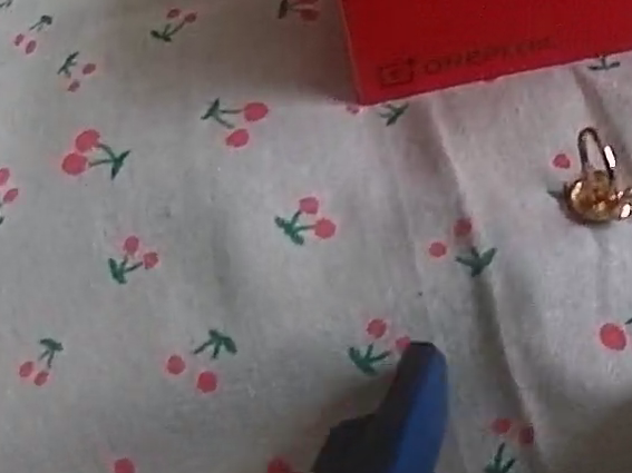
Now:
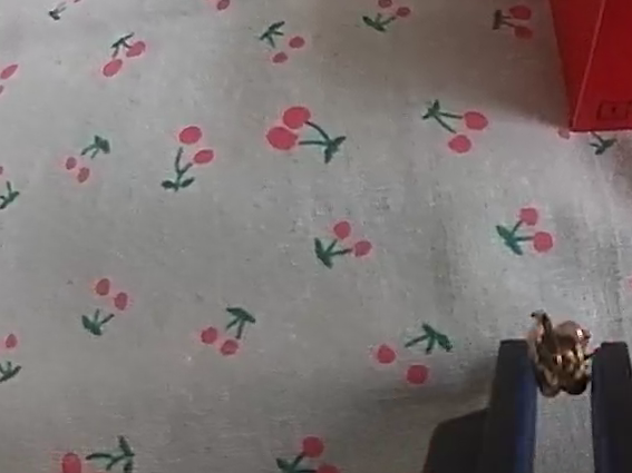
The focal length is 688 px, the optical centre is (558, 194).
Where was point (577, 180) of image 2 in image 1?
[363, 156]
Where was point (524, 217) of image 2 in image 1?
[303, 206]
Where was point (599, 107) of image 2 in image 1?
[379, 73]
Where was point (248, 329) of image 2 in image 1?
[57, 358]
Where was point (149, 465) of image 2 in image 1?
out of view
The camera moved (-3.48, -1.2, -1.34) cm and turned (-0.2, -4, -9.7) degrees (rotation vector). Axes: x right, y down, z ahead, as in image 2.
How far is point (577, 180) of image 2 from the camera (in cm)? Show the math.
Same point in image 1: (363, 156)
Lens distortion: too large to triangulate
Estimated depth ≈ 16.0 cm
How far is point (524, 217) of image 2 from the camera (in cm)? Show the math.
Same point in image 1: (303, 206)
Lens distortion: too large to triangulate
Estimated depth ≈ 15.3 cm
